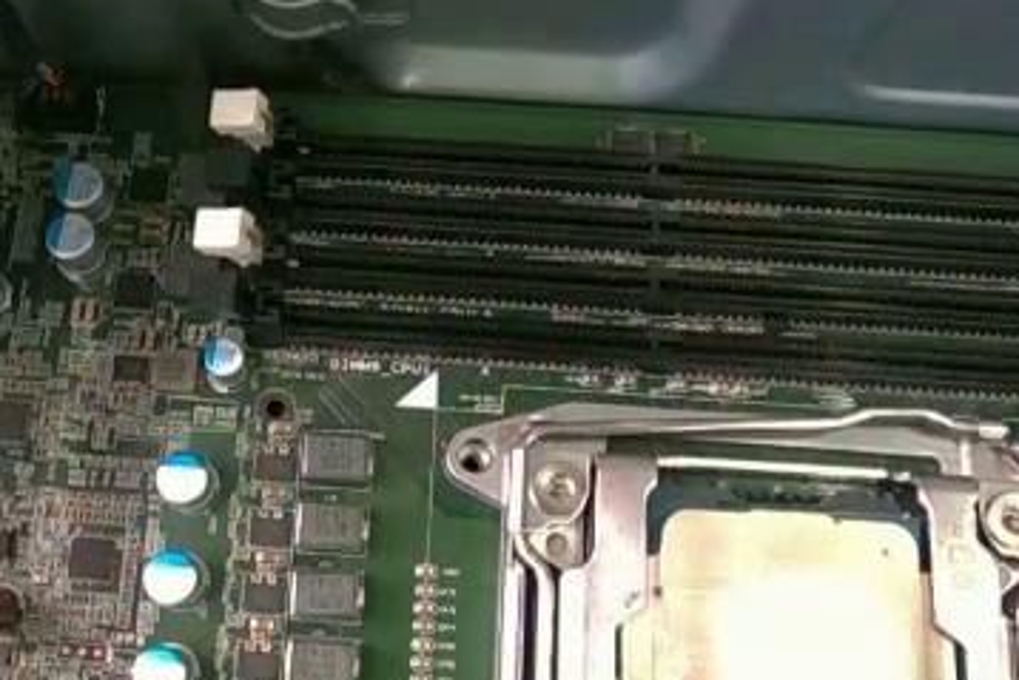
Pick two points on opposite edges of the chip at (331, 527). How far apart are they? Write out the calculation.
Real size ≈ 1.1 cm
Opposite edges: (297, 526), (368, 530)
Size in pixels = √((368 - 297)² + (530 - 526)²) = 71 px
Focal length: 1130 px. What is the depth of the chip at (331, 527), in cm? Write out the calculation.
Distance from the camera = focal length × real size / size in pixels = 1130 × 1.1 / 71 = 17.5 cm
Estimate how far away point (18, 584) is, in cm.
17.7
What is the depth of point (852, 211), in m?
0.190
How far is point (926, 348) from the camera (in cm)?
18.2
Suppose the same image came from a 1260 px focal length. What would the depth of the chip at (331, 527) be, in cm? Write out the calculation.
Distance from the camera = focal length × real size / size in pixels = 1260 × 1.1 / 71 = 19.5 cm
